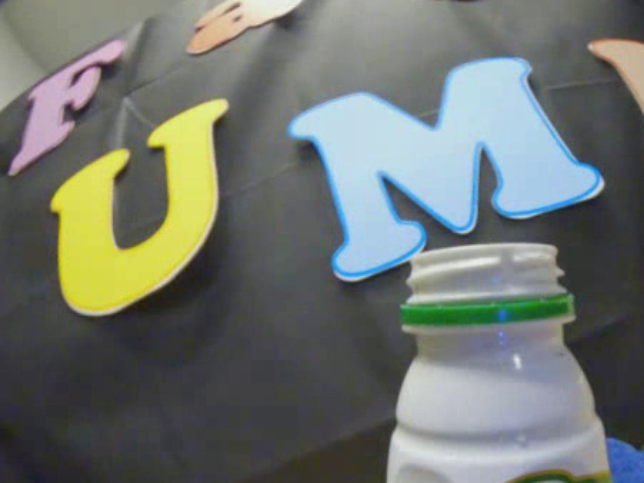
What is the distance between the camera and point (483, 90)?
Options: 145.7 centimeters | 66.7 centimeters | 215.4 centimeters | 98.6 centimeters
66.7 centimeters
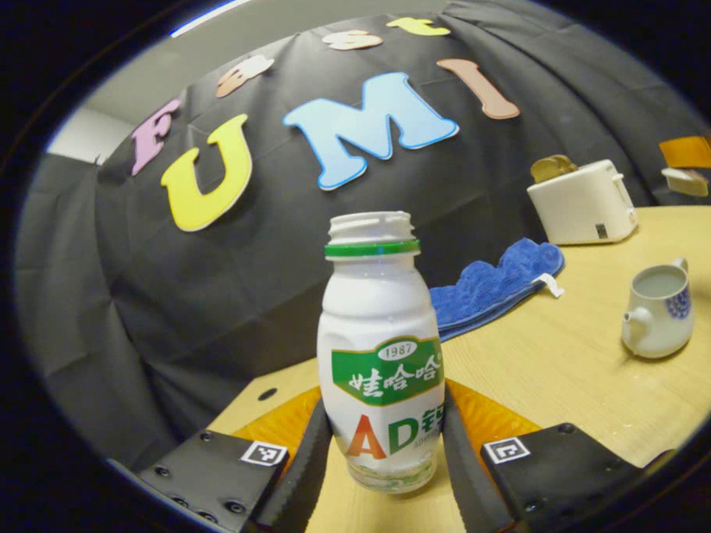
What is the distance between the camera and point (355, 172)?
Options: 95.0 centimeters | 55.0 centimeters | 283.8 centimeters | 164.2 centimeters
55.0 centimeters
